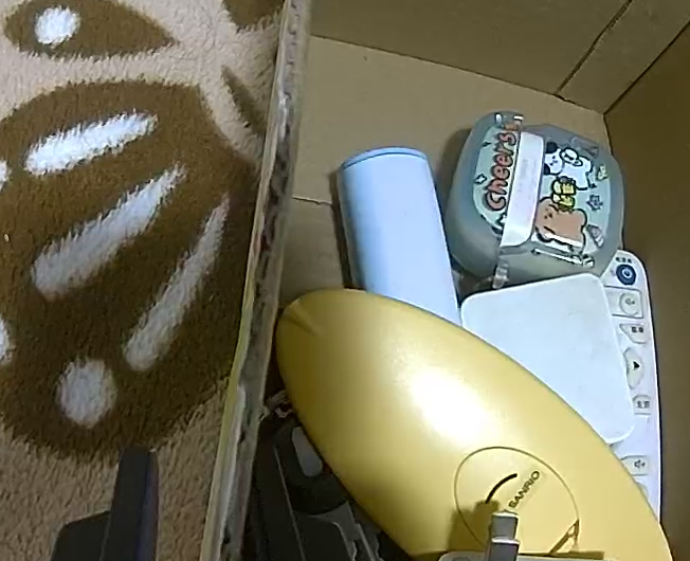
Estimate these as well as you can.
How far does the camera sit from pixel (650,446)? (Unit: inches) I'd estimate 7.5 in.
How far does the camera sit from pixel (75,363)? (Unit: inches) I'd estimate 6.8 in.
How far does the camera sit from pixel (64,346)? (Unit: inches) I'd estimate 6.8 in.
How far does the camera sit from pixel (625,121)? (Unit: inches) I'd estimate 9.4 in.
